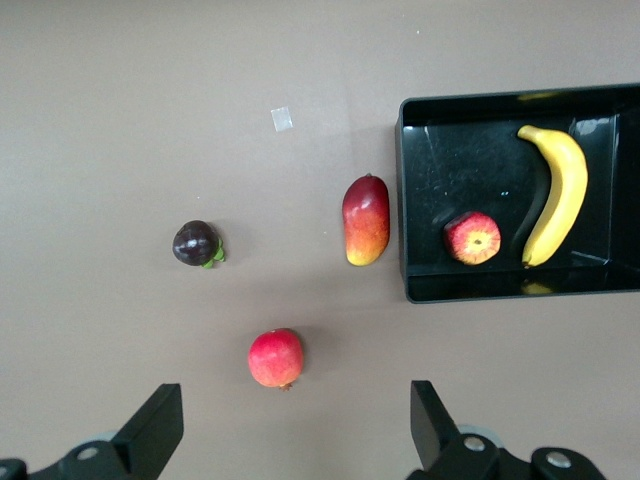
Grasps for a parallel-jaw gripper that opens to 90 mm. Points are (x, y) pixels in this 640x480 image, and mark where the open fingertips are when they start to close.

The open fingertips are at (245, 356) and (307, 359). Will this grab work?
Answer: Yes

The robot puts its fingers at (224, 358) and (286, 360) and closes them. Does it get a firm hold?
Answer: No

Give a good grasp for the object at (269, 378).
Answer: [[247, 346], [307, 366]]

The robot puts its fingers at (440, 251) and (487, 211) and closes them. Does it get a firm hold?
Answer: Yes

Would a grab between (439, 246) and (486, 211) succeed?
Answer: Yes

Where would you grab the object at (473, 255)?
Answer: [[453, 264], [486, 209]]

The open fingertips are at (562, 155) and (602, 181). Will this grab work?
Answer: No

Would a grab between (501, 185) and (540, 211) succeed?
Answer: No

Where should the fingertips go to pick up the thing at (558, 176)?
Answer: [[524, 205], [589, 197]]

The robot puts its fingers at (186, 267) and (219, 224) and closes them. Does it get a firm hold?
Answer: Yes

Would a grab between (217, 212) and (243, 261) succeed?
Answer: No

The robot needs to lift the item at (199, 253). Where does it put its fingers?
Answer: [[184, 216], [213, 271]]

